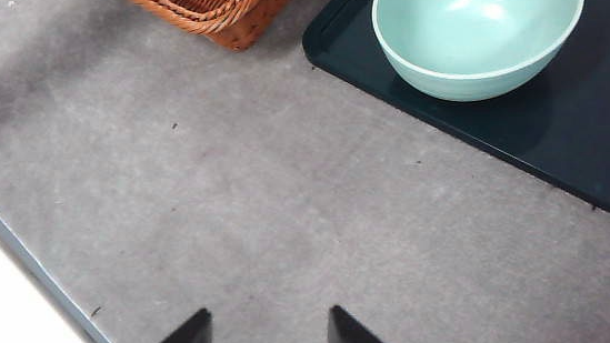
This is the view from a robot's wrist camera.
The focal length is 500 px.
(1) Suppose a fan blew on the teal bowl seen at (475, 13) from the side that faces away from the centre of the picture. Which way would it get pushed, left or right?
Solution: left
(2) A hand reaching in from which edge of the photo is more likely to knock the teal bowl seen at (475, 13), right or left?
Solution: right
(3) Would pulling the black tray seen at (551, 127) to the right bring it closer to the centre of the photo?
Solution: no
